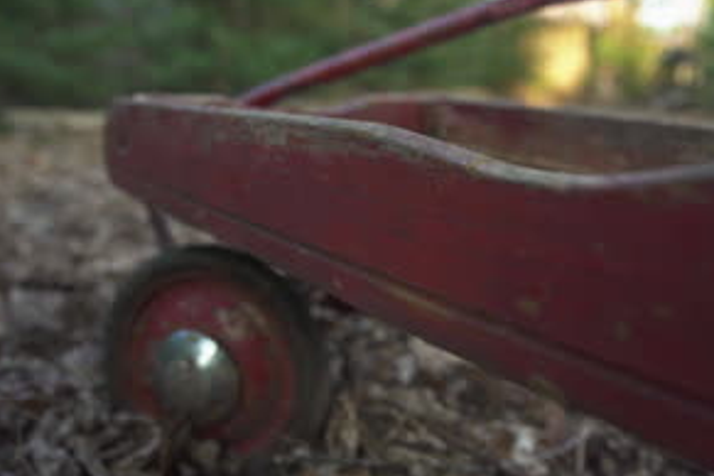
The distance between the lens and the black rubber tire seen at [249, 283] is 23 inches.
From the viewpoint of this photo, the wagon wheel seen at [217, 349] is 23 inches away.
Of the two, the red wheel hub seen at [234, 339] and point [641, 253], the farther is the red wheel hub seen at [234, 339].
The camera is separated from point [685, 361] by 14 inches.
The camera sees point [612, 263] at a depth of 14 inches.
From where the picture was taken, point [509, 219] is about 16 inches away.
